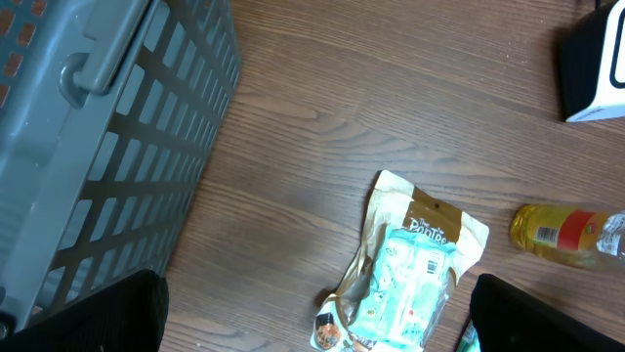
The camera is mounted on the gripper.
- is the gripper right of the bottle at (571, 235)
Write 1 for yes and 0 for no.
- 0
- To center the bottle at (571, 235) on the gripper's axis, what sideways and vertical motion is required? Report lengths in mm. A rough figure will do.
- It's 257mm right and 117mm down.
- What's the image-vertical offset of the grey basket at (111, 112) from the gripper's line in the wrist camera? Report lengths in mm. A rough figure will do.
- It's 36mm up.
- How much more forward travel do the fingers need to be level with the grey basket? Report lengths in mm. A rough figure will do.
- The grey basket is 68mm ahead.
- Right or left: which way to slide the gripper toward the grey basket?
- Going by the photo, left.
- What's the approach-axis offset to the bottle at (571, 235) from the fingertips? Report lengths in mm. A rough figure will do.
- Approx. 185mm.
